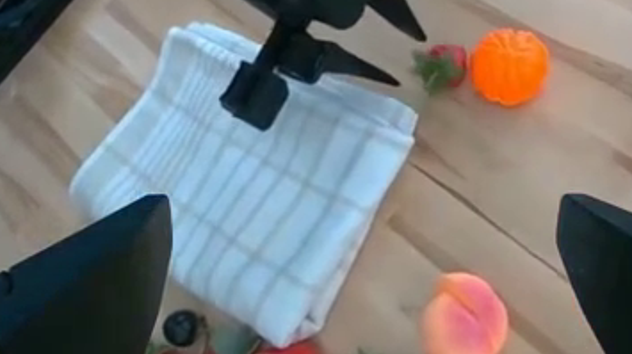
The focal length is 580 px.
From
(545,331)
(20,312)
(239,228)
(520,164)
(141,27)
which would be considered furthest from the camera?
(141,27)

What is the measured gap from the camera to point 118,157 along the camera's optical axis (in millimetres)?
478

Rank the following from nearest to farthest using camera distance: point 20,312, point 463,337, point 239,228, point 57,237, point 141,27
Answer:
point 20,312
point 463,337
point 239,228
point 57,237
point 141,27

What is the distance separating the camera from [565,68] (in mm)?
391

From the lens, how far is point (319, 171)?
0.403 meters

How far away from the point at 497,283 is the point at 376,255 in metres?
0.081

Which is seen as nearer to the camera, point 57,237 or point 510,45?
point 510,45

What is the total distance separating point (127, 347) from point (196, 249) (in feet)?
1.123

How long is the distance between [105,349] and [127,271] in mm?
11

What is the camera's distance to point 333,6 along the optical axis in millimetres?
285

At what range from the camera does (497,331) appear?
336 mm

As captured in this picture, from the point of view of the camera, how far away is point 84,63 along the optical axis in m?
0.559

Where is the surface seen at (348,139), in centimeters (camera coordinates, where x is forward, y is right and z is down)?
(39.4, 2.2, -2.6)

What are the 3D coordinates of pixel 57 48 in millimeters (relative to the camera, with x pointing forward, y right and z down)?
(579, -260, -130)

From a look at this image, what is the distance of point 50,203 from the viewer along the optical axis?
52.4 centimetres

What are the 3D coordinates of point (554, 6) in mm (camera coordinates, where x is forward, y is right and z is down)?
(405, 173, -123)

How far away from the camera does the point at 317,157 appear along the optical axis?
0.406m

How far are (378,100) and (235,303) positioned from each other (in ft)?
0.559

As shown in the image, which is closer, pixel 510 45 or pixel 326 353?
pixel 510 45

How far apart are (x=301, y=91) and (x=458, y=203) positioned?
5.34 inches

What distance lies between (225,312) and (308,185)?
11.1 cm

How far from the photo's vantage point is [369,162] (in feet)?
1.260

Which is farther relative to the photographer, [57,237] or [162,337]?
[57,237]
